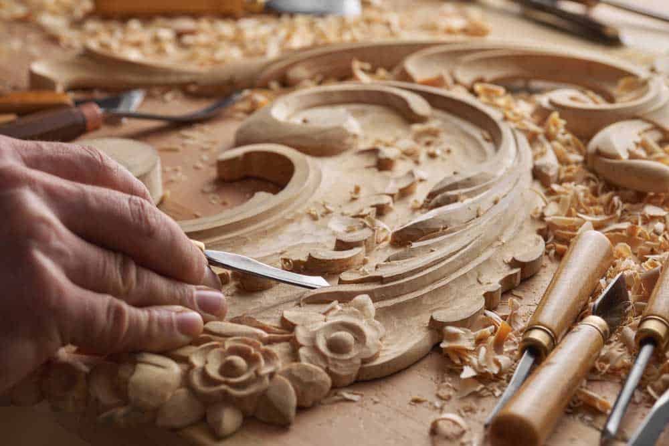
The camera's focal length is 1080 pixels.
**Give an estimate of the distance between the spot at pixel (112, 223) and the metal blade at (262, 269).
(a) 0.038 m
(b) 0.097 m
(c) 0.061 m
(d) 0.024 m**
b

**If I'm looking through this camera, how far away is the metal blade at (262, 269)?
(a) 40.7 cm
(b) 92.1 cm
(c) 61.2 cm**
c

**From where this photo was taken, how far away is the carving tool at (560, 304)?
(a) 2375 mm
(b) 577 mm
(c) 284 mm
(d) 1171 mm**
b

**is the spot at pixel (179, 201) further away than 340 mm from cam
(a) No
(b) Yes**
b

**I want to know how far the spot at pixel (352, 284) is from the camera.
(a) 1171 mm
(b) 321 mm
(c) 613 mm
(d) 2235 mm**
c

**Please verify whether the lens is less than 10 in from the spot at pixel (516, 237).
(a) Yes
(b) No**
b

